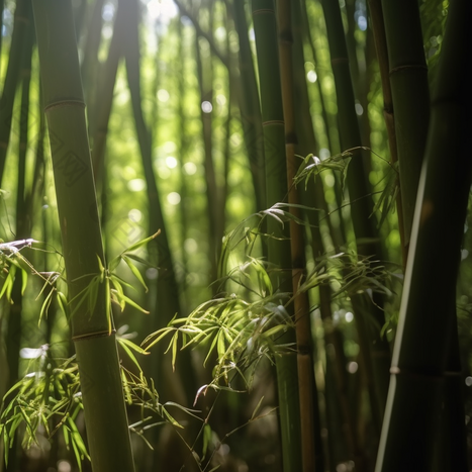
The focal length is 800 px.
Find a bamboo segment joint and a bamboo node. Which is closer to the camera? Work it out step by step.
Bamboo segment joint: at (415, 374), depth ≈ 111.6 cm
Bamboo node: at (93, 335), depth ≈ 136.0 cm
Compare the depths: 111.6 < 136.0
Answer: bamboo segment joint
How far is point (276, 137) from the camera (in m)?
1.619
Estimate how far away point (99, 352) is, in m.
1.356
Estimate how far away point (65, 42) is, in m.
1.413
